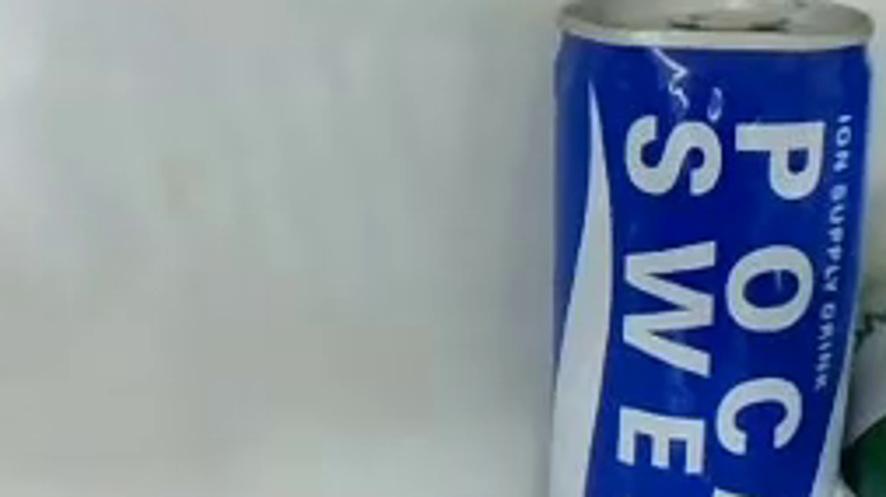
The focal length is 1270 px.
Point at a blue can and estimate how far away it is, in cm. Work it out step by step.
Position in the image: (712, 369)
Edge pixels: (555, 365), (849, 368)
Size in pixels = sqrt((849 - 555)^2 + (368 - 365)^2) = 294 px
True size ≈ 4.8 cm
Depth = focal length * true size / size in pixels = 1270 * 4.8 / 294 = 20.7 cm
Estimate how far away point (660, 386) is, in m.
0.20
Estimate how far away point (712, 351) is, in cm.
19.1
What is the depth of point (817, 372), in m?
0.19
